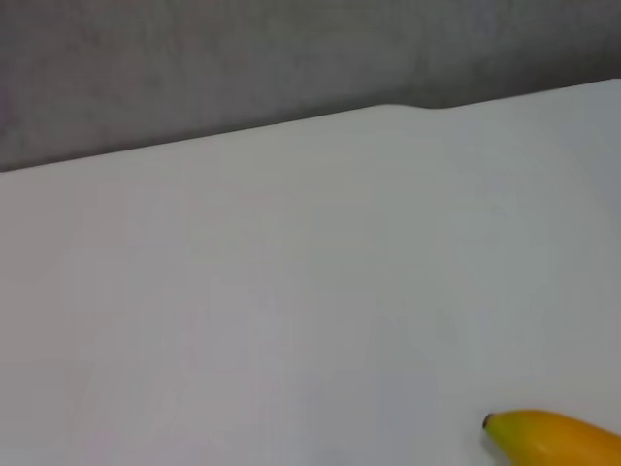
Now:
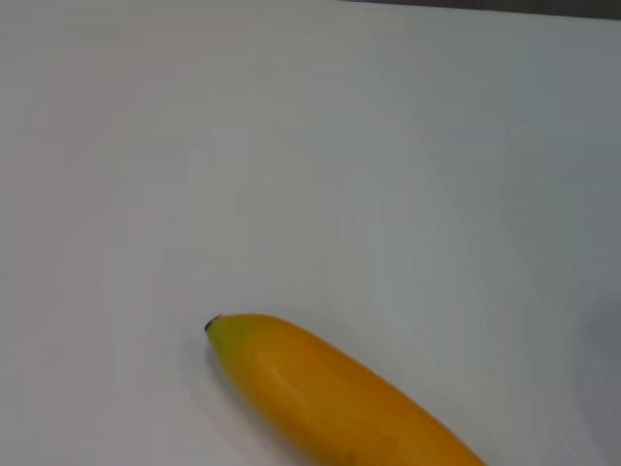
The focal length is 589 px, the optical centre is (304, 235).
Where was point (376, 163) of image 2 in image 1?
[566, 254]
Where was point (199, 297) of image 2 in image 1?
[455, 399]
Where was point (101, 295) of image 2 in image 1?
[381, 408]
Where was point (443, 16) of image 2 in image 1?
[585, 101]
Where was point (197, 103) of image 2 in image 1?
[397, 229]
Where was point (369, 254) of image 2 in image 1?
[585, 341]
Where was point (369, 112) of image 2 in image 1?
[544, 207]
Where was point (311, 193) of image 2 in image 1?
[517, 293]
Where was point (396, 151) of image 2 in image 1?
[580, 240]
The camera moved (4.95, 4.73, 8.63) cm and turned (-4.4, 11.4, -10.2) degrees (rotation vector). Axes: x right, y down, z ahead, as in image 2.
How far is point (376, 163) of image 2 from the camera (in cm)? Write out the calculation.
In image 1: (566, 254)
Lens distortion: small
With the camera's turn undone = (566, 254) rotated by (4.4, -11.4, 10.2) degrees = (433, 242)
Shift in y = 242 − 163 = 79 px
Pixels from centre = 242 − 235 = 7 px
Depth = (focal length × move down − pixels from centre × move ahead) / shift = (589 × 4.73 − 7 × 8.63) / 79 = (2785.97 − 60.41) / 79 = 2725.56 / 79 = 34.5 cm
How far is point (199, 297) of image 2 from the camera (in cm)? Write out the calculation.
In image 1: (455, 399)
Lens distortion: small
With the camera's turn undone = (455, 399) rotated by (4.4, -11.4, 10.2) degrees = (308, 361)
Shift in x = 308 − 199 = 109 px
Pixels from centre = 308 − 304 = 4 px
Depth = (focal length × move right − pixels from centre × move ahead) / shift = (589 × 4.95 − 4 × 8.63) / 109 = (2915.55 − 34.52) / 109 = 2881.03 / 109 = 26.4 cm
